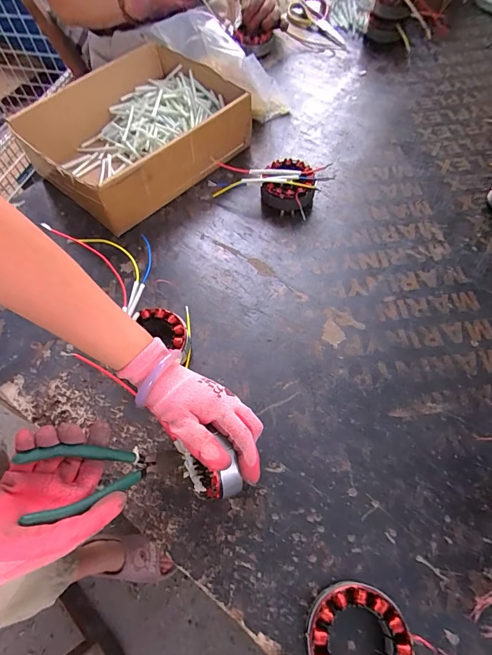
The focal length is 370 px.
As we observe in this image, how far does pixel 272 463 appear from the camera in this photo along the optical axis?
406 millimetres

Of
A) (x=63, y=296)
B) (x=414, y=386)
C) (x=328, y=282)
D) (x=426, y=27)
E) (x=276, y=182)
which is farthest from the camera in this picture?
(x=426, y=27)

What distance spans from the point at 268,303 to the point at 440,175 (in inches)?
15.56

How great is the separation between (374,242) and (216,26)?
450 millimetres

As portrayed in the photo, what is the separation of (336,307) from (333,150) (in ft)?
1.12

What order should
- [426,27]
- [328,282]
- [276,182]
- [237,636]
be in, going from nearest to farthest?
[328,282] < [276,182] < [237,636] < [426,27]

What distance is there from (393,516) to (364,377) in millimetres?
162

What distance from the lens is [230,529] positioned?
0.37 metres

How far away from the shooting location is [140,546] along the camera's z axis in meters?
0.78

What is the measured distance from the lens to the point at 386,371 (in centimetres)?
46.0

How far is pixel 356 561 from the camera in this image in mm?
350

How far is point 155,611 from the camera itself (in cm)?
77.0

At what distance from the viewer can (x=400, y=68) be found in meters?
0.81

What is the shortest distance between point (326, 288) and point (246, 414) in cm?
25.7

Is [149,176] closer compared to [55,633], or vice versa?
[149,176]

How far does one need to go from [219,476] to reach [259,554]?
108mm

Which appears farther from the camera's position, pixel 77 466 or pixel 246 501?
pixel 246 501

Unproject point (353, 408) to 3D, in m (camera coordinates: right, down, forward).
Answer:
(0.131, 0.101, 0.436)

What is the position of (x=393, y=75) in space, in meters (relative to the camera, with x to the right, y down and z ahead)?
(0.307, -0.518, 0.809)

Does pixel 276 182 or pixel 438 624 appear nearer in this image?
pixel 438 624

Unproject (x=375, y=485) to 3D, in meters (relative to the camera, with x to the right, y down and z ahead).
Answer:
(0.143, 0.176, 0.388)

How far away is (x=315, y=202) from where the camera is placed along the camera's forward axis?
62.7cm

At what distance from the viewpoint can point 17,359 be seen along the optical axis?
48.8 centimetres
